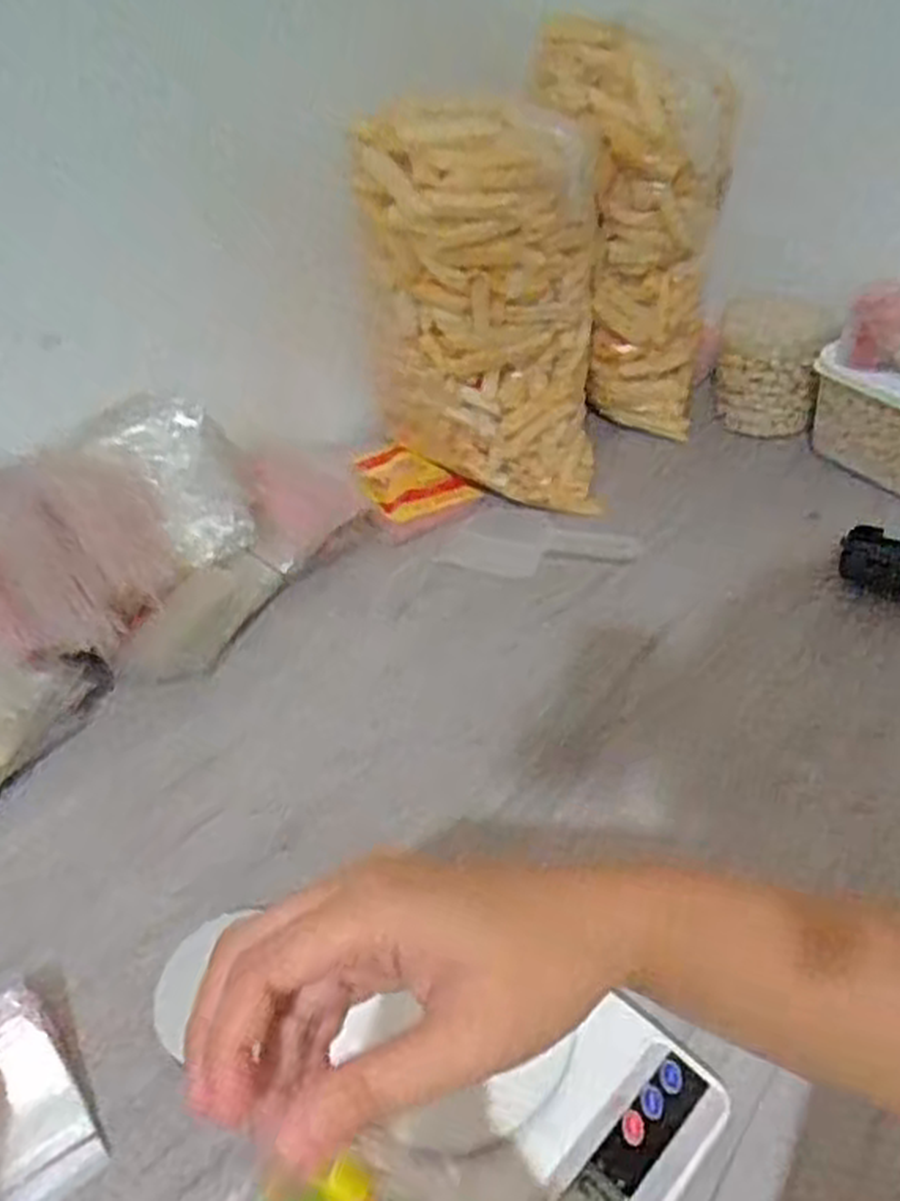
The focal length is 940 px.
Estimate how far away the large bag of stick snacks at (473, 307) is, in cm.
72.2
